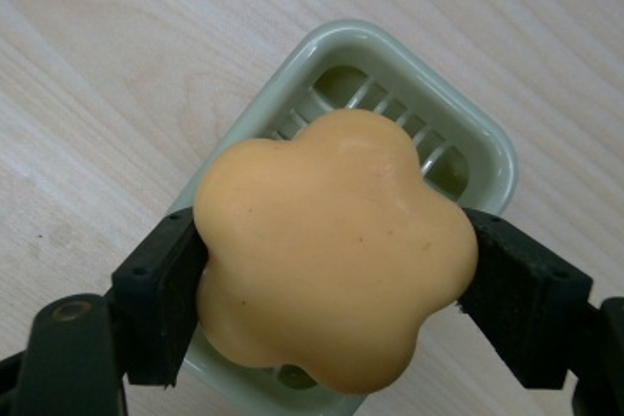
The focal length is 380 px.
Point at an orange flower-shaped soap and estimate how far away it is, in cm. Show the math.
Pixel: (344, 248)
Edges: (210, 256), (475, 246)
Size in the image = √((475 - 210)² + (256 - 246)²) = 265 px
Real size ≈ 5.6 cm
Distance from the camera = focal length × real size / size in the image = 380 × 5.6 / 265 = 8.0 cm
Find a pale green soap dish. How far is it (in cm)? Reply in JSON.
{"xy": [351, 68], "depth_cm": 12.7}
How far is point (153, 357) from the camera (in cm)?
6.9
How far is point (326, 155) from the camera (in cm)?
7.7
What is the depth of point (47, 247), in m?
0.14
